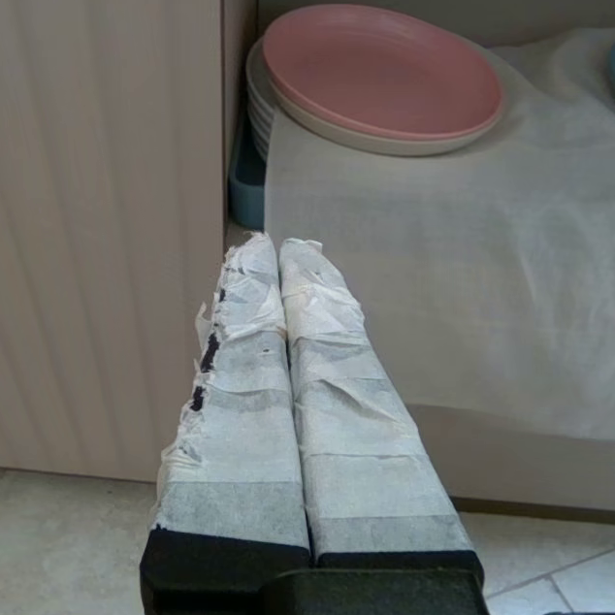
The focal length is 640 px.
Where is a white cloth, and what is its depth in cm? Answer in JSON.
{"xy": [592, 270], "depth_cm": 48.6}
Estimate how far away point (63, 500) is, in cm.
79.9
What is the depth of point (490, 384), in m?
0.572
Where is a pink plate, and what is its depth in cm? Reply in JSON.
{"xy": [375, 71], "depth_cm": 56.3}
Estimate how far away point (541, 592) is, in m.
0.726
